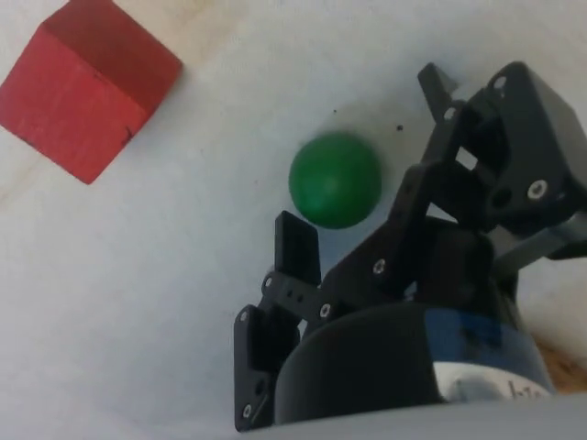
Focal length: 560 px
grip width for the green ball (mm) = 41
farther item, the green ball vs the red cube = green ball
